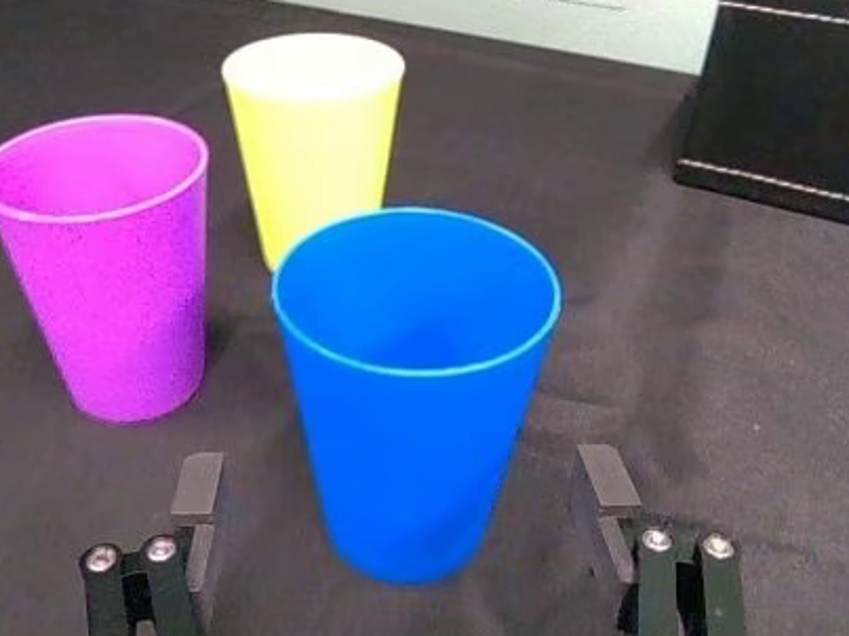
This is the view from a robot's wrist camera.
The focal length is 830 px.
How wide is the purple cup near <104, 262> where the fingers would close on it in cm? -> 5.3cm
Along the viewing direction, how far away is the purple cup near <104, 262> in cm? -> 21.6cm
Can u tell how long the blue cup near <418, 382> is
In cm, please. -> 9.1cm
How much jaw opening does the blue cup near <418, 382> require in cm? -> 5.4cm
how long is the purple cup near <104, 262>
In cm, please. -> 9.4cm
dist the purple cup near <104, 262> to the blue cup near <418, 382> in cm? -> 9.9cm
